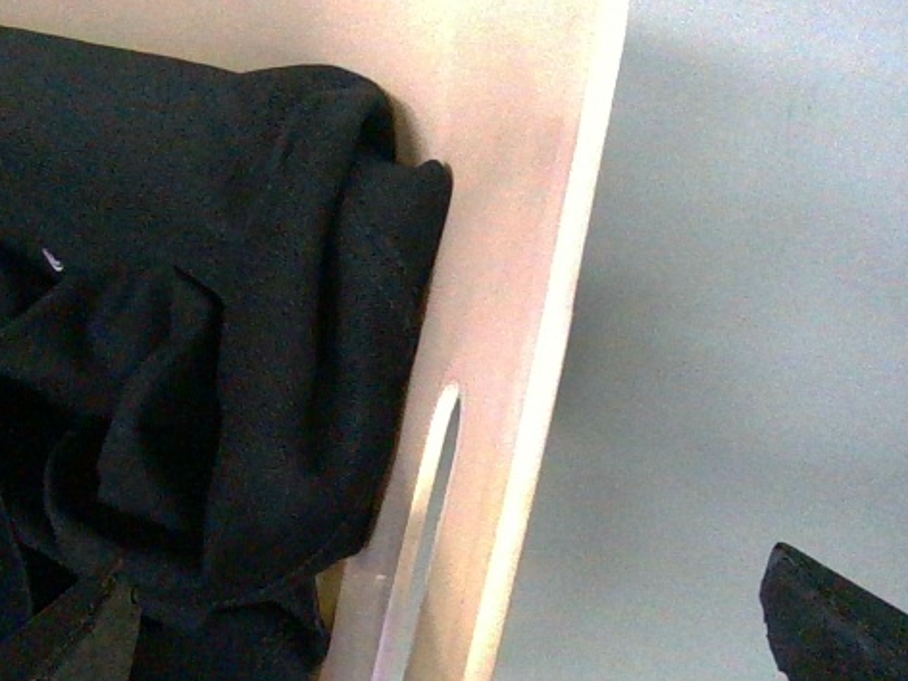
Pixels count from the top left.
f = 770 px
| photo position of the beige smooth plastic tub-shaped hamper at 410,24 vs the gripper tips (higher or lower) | higher |
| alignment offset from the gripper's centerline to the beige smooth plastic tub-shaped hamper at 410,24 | 0.1 inches to the right / 2.2 inches up |
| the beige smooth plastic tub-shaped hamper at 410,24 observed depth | 6.8 inches |
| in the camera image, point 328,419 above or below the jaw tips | above |
